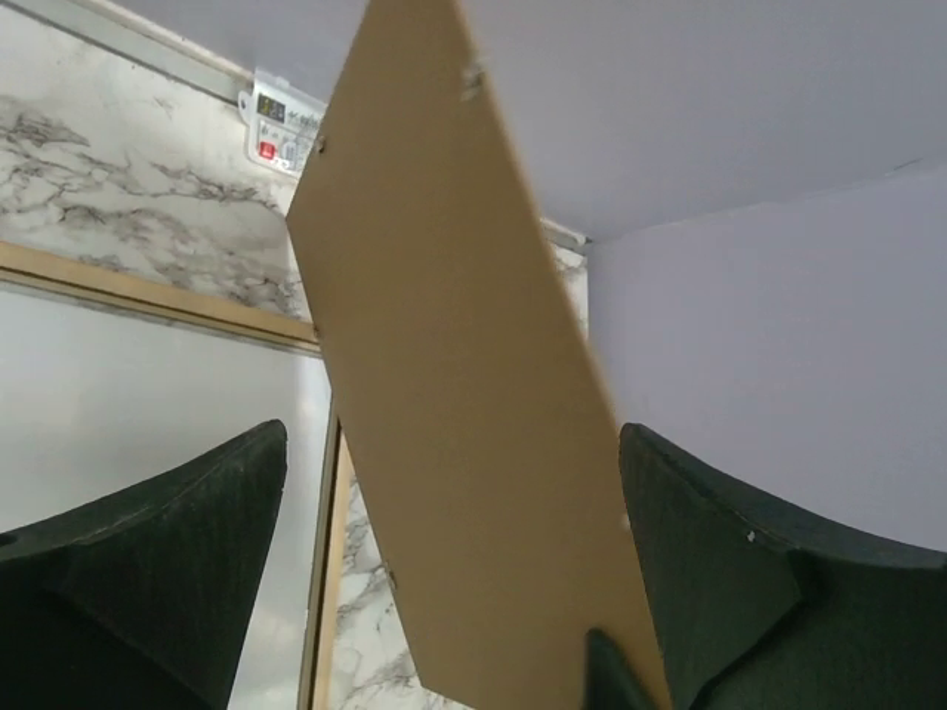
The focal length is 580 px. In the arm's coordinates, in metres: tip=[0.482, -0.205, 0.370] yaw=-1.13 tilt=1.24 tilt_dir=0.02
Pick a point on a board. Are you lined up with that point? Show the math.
Board: at (459, 414)
Going straight down, the gripper lands at: (55, 451)
Error right in the picture ≈ 0.120 m
Error up in the picture ≈ 0.018 m
Picture right, in the arm's axes = (cos(yaw), sin(yaw)) = (cos(-1.13), sin(-1.13)) = (0.427, -0.904)
Picture up, in the arm's axes = (-sin(yaw), cos(yaw)) = (0.904, 0.427)
Move = error right · picture right + error up · picture up = 0.120 · (0.427, -0.904) + 0.018 · (0.904, 0.427) = (0.068, -0.101) m
New position = tip + move = (0.482, -0.205) + (0.068, -0.101) = (0.550, -0.306) m
Length of the move = √(0.068² + (-0.101)²) = 0.122 m
Lined up (within 0.02 m)? 0.122 ≥ 0.02, so no
